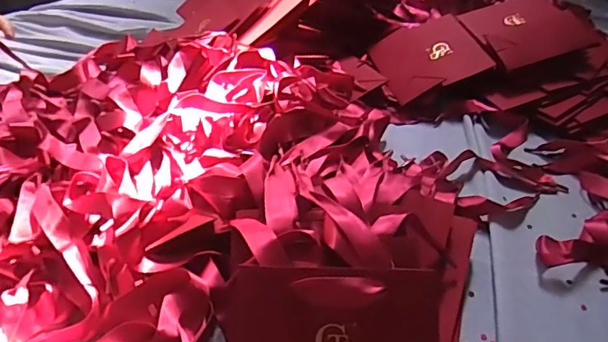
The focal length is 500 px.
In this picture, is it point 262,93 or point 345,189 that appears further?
point 262,93

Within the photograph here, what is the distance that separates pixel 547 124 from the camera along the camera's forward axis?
639 mm

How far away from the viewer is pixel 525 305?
43.0 cm

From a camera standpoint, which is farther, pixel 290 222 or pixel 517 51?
pixel 517 51

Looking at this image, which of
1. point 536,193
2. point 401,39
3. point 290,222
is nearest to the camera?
point 290,222

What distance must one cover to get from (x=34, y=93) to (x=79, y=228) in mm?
212

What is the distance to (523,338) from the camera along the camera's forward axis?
400 mm

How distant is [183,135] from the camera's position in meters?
0.532

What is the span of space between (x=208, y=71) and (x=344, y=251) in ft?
1.071

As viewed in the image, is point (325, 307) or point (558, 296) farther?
point (558, 296)

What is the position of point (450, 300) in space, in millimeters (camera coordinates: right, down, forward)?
(124, 109, 418)

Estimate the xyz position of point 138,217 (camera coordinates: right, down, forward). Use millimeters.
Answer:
(-134, 38, 412)

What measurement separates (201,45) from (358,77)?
226 millimetres

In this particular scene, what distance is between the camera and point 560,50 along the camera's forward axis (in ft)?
2.254

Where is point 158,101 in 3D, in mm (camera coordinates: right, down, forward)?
(-155, -74, 536)

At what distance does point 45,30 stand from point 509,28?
2.553 feet

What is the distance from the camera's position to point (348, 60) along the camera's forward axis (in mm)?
741

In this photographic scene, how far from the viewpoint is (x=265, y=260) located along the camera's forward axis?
0.346m

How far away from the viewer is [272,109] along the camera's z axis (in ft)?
1.843

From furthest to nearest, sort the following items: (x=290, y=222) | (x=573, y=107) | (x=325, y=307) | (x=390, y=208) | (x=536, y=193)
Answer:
(x=573, y=107) > (x=536, y=193) > (x=390, y=208) > (x=290, y=222) > (x=325, y=307)

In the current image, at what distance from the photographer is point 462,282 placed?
429 mm

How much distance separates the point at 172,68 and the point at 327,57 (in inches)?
9.94

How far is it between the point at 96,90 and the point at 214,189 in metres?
0.206
